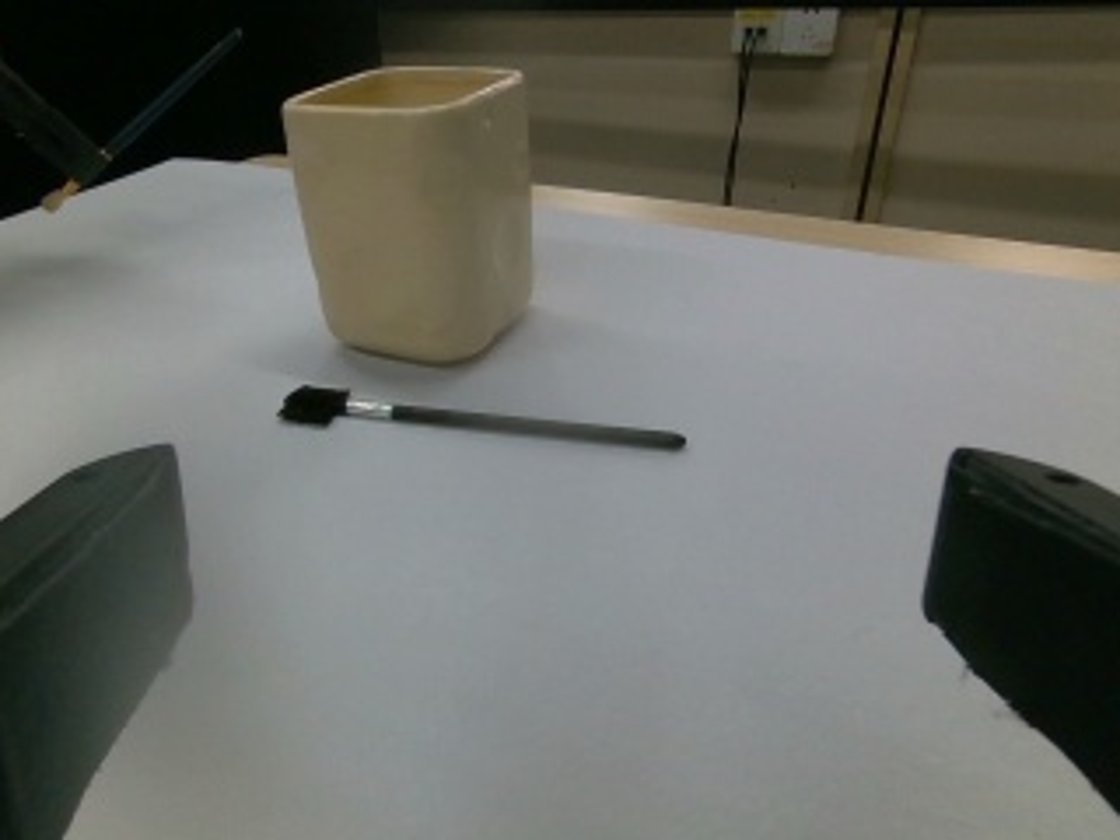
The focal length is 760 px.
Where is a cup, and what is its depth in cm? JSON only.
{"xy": [407, 138], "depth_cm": 27.7}
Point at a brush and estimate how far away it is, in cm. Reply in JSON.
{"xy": [313, 407], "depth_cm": 31.5}
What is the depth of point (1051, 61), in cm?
118.2
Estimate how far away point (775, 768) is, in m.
0.175
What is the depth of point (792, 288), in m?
0.378
